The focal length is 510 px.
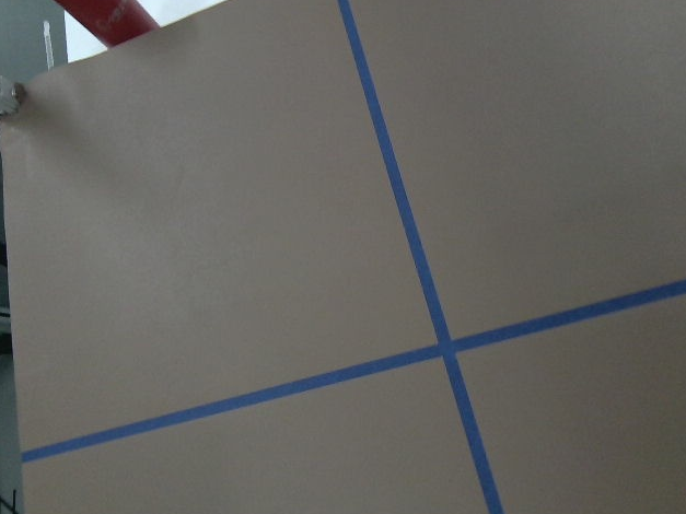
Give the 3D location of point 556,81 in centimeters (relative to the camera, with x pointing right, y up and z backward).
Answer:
(17.0, 14.0, -40.5)

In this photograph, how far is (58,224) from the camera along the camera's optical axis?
0.492 metres

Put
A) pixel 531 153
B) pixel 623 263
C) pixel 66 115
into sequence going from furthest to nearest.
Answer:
pixel 66 115, pixel 531 153, pixel 623 263

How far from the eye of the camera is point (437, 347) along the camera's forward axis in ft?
1.246

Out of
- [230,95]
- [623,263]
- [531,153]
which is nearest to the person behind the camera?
[623,263]

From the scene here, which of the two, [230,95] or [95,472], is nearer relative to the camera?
[95,472]

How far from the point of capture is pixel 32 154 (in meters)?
0.522

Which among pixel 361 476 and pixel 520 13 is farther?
pixel 520 13

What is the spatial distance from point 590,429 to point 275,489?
9.11 inches

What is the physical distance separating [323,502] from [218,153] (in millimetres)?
308

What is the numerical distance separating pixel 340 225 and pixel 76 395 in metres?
0.276

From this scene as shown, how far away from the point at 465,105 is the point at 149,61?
0.317 m

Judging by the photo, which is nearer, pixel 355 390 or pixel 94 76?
pixel 355 390

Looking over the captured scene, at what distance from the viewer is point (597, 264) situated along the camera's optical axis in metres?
0.366

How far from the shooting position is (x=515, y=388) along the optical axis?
1.183 ft

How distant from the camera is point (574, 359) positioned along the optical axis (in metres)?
0.356

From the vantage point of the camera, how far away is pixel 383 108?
17.22 inches

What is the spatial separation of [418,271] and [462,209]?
0.197 feet

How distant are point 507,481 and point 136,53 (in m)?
0.514

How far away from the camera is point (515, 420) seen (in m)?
0.356

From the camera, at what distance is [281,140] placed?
455 mm

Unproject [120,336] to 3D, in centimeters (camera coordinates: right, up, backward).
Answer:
(-19.5, -7.0, -44.7)

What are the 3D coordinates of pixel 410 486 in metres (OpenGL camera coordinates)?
(0.049, -0.164, -0.363)
